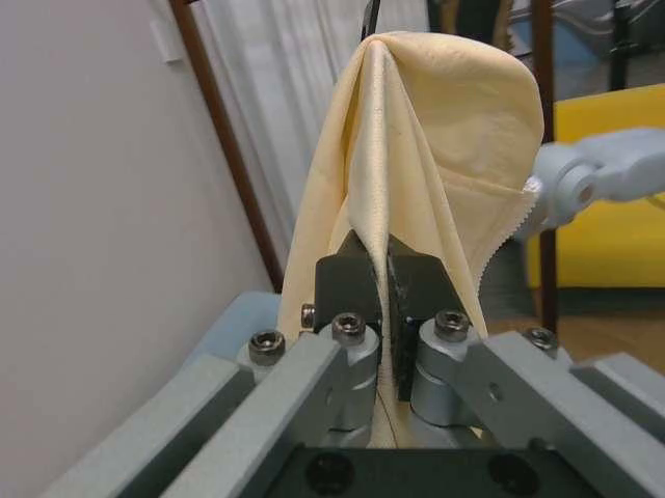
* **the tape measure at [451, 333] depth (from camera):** no tape measure in this image
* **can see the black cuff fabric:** 0
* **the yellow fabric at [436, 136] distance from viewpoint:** 23 centimeters
